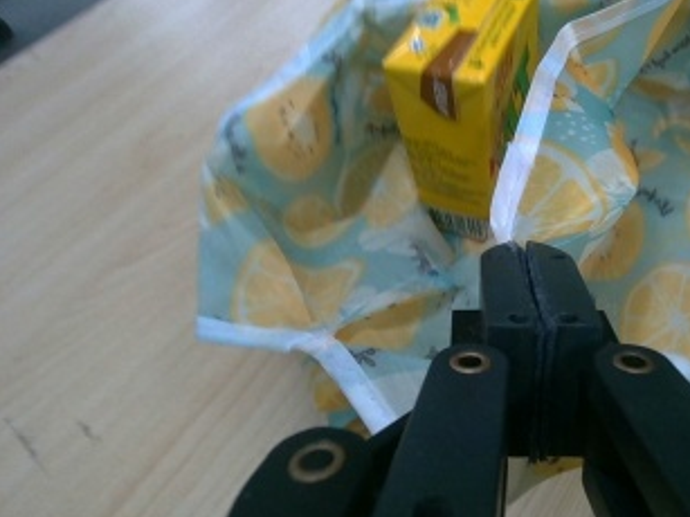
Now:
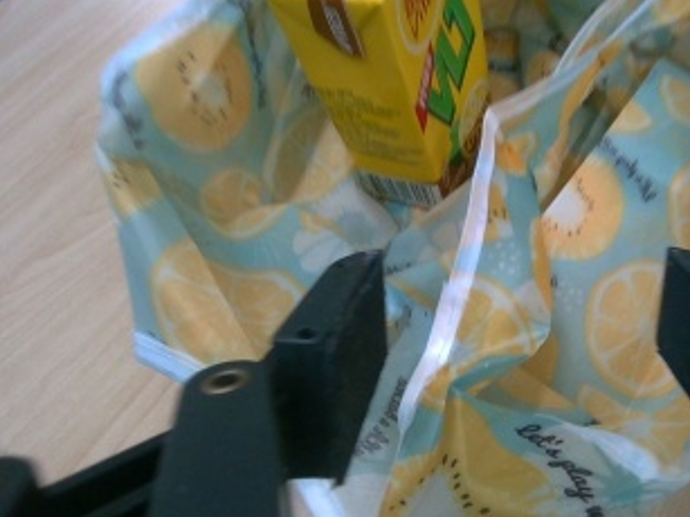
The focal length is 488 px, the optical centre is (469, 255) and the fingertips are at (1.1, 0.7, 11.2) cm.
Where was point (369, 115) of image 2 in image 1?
[447, 162]
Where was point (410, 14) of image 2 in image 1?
[497, 88]
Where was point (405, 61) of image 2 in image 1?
[489, 124]
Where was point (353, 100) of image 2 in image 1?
[437, 150]
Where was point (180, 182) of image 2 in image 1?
[268, 204]
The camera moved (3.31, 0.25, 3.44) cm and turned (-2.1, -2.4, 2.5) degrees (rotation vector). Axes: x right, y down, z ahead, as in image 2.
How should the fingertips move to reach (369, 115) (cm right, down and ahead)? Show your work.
In image 1: (447, 162)
Lens distortion: small
Without the rotation = (447, 162) rotated by (2.1, 2.4, -2.5) degrees = (463, 144)
Shift in x = 463 - 369 = 94 px
Pixels from centre = 463 - 469 = -6 px
Depth = (focal length * move right - pixels from centre * move ahead) / shift = (488 * 3.31 - (-6) * 3.44) / 94 = (1615.28 - (-20.64)) / 94 = 1635.92 / 94 = 17.4 cm
Right of the camera = (x - centre x) * depth / focal length = (369 - 469) * 17.4 / 488 = -3.6 cm
Down from the camera = (y - centre y) * depth / focal length = (115 - 255) * 17.4 / 488 = -5.0 cm
Offset = (right, down, depth) - fingertips = (-3.6, -5.0, 17.4) - (1.1, 0.7, 11.2) = (-4.7, -5.7, 6.2) cm
Between the fingers? no
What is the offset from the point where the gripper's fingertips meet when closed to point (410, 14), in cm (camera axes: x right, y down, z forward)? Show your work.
In image 1: (497, 88)
Lens distortion: small
Without the rotation = (497, 88) rotated by (2.1, 2.4, -2.5) degrees = (510, 66)
Shift in x = 510 - 410 = 100 px
Pixels from centre = 510 - 469 = 41 px
Depth = (focal length * move right - pixels from centre * move ahead) / shift = (488 * 3.31 - 41 * 3.44) / 100 = (1615.28 - 141.04) / 100 = 1474.24 / 100 = 14.7 cm
Right of the camera = (x - centre x) * depth / focal length = (410 - 469) * 14.7 / 488 = -1.8 cm
Down from the camera = (y - centre y) * depth / focal length = (14 - 255) * 14.7 / 488 = -7.3 cm
Offset = (right, down, depth) - fingertips = (-1.8, -7.3, 14.7) - (1.1, 0.7, 11.2) = (-2.9, -8.0, 3.5) cm
Between the fingers? no
